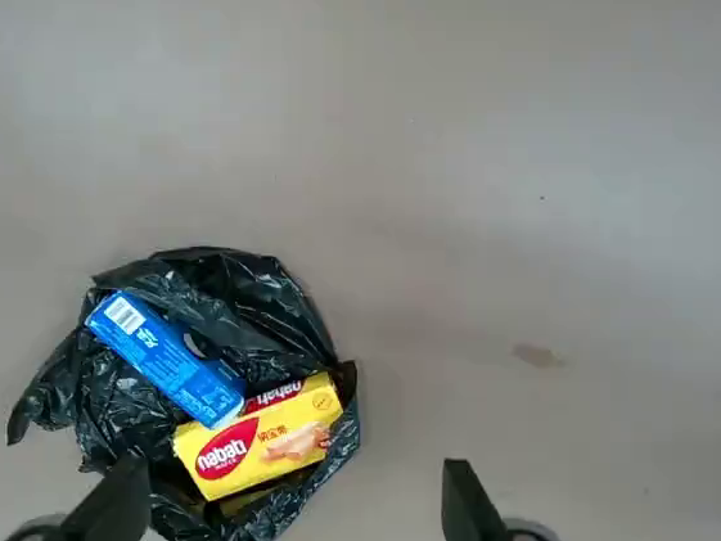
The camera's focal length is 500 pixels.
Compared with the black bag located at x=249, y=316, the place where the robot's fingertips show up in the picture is lower.
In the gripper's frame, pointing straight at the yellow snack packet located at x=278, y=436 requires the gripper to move down.
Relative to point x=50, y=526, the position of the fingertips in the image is higher.
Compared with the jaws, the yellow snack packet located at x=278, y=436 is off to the left.
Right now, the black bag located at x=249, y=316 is 39.1 centimeters from the gripper tips.
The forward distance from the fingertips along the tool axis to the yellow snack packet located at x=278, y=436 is 41.2 centimeters.
